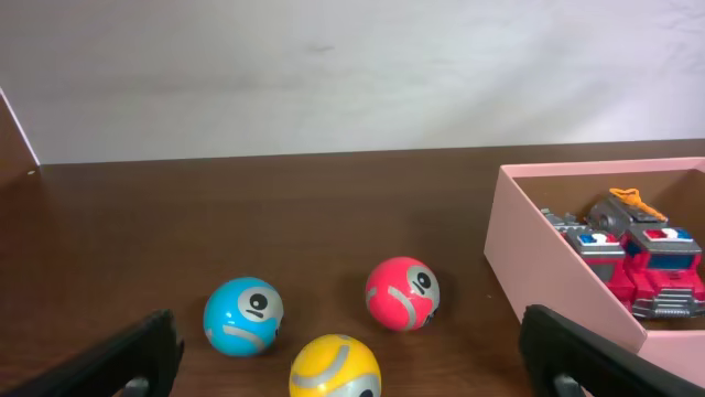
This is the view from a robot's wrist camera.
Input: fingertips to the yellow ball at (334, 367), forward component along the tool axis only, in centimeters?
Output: 7.4 centimeters
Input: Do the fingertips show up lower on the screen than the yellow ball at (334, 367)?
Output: no
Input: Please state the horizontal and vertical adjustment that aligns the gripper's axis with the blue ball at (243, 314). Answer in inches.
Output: left 3.0 inches, down 4.4 inches
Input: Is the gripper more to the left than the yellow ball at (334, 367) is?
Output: no
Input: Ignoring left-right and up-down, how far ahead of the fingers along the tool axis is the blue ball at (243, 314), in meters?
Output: 0.118 meters
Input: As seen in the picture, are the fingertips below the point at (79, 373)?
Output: no
